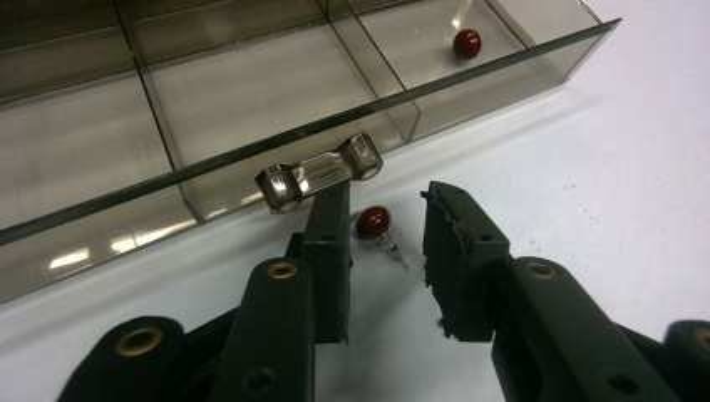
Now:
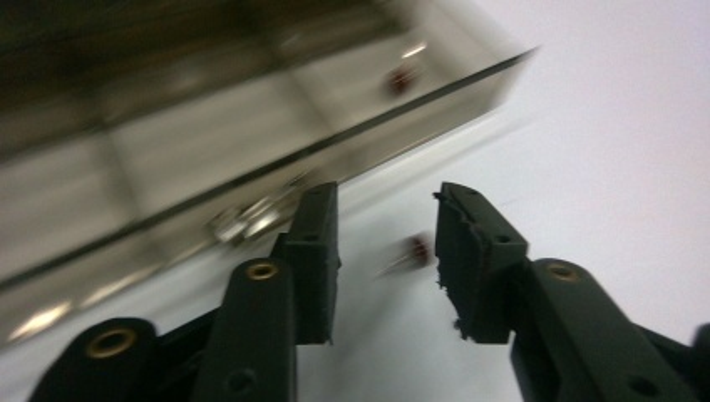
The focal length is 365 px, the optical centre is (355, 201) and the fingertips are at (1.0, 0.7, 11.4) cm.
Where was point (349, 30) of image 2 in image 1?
out of view
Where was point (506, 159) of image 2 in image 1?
[570, 140]
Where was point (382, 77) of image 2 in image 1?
[441, 38]
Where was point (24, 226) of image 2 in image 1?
[56, 166]
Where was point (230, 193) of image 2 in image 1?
[270, 151]
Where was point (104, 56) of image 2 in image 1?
out of view
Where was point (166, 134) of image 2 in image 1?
[204, 81]
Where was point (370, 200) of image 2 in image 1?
[418, 172]
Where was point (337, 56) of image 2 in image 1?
[389, 12]
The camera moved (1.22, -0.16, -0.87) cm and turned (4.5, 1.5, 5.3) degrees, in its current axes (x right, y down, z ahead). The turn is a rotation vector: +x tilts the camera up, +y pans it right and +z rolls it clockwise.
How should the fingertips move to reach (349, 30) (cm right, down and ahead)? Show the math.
Same point in image 1: out of view, so can't triangulate
Depth ≈ 17.5 cm
Right of the camera = (x - centre x) * depth / focal length = (349 - 355) * 17.5 / 365 = -0.3 cm
Down from the camera = (y - centre y) * depth / focal length = (30 - 201) * 17.5 / 365 = -8.2 cm
From the fingertips = (right, down, depth) - fingertips = (-0.3, -8.2, 17.5) - (1.0, 0.7, 11.4) = (-1.3, -8.9, 6.1) cm
Between the fingers? no
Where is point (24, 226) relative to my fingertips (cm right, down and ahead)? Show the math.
Same point in image 1: (56, 166)
Lens distortion: small
With the camera's turn undone = (56, 166) rotated by (-4.5, -1.5, -5.3) degrees = (39, 223)
Parallax in x = 39 - 24 = 15 px
Pixels from centre = 39 - 355 = -316 px
Depth = (focal length * move right - pixels from centre * move ahead) / parallax = (365 * 1.22 - (-316) * (-0.87)) / 15 = (445.3 - 274.92) / 15 = 170.38 / 15 = 11.4 cm
Right of the camera ≈ -10.5 cm
Down from the camera ≈ 0.8 cm
From the fingertips = (right, down, depth) - fingertips = (-10.5, 0.8, 11.4) - (1.0, 0.7, 11.4) = (-11.5, 0.1, 0.0) cm
Between the fingers? no
